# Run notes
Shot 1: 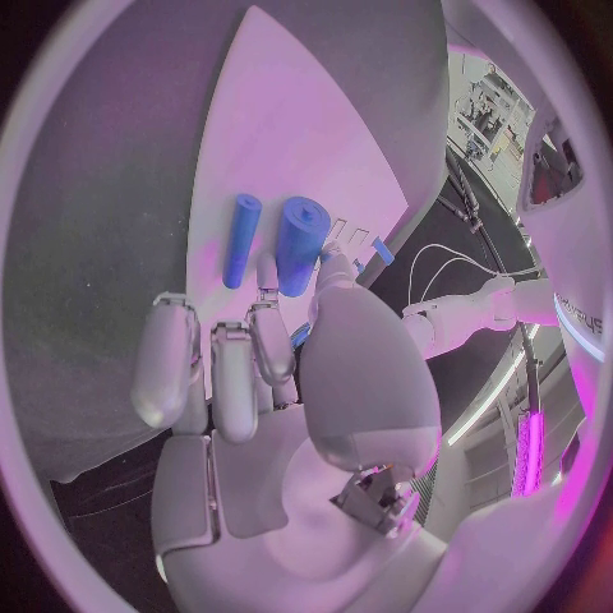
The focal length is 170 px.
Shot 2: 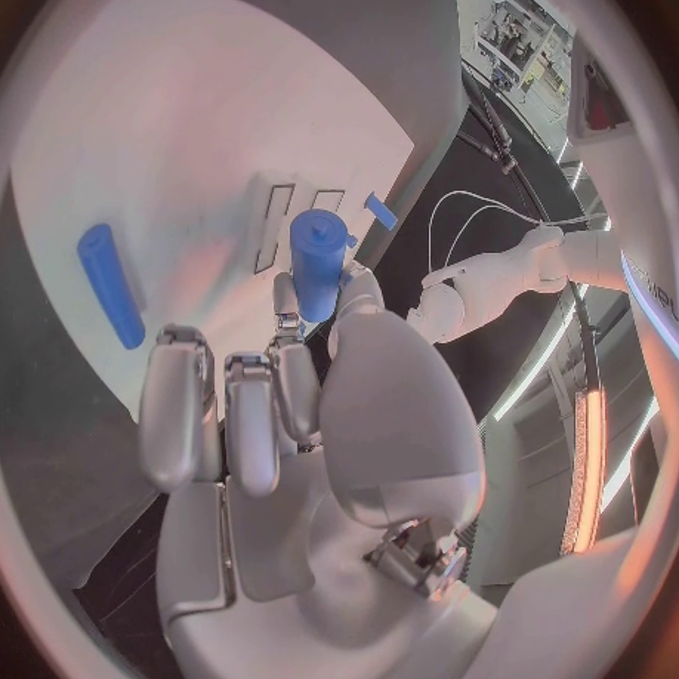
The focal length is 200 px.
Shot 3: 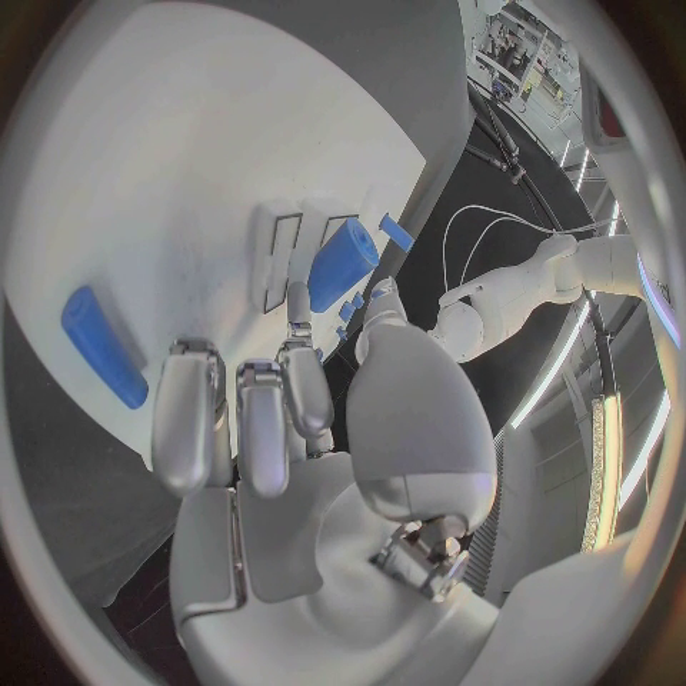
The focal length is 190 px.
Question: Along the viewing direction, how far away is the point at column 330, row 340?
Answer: Looks like 398 millimeters.

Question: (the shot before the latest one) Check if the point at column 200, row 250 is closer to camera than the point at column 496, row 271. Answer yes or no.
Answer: Yes.

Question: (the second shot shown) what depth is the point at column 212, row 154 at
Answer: 62 millimeters, roughly.

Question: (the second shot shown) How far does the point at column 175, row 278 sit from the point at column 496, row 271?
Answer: Around 441 millimeters, point to point.

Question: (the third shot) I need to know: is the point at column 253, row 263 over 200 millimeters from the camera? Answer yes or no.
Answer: No.

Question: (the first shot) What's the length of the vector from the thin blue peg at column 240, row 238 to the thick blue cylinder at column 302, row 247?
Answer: Roughly 39 millimeters in a straight line.

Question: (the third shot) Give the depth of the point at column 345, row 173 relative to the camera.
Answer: The point at column 345, row 173 sits about 118 millimeters away.

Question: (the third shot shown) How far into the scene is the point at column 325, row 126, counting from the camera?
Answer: The depth is 79 millimeters.

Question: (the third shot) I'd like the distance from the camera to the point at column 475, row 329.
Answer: Roughly 266 millimeters.

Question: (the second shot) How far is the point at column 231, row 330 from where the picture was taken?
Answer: 173 millimeters.

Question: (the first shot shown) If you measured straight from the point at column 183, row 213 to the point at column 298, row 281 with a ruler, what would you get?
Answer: The distance is about 86 millimeters.

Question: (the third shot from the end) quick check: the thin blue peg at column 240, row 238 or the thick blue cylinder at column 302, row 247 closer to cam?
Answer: The thin blue peg, by the look of it.

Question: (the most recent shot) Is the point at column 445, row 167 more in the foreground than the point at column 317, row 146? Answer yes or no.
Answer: No.

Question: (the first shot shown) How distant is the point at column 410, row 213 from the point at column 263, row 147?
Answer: It comes to 446 millimeters.

